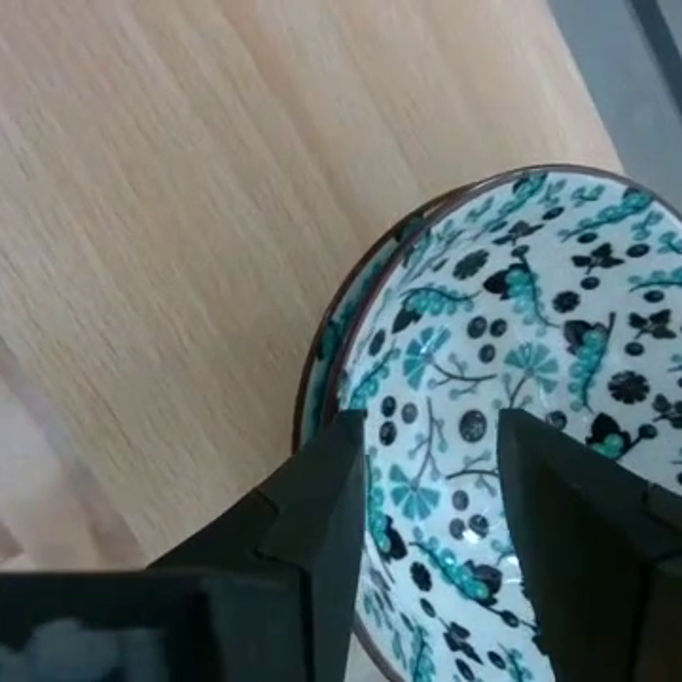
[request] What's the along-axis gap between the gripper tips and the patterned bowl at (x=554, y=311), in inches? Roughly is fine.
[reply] 3
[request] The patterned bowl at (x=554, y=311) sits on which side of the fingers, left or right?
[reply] right
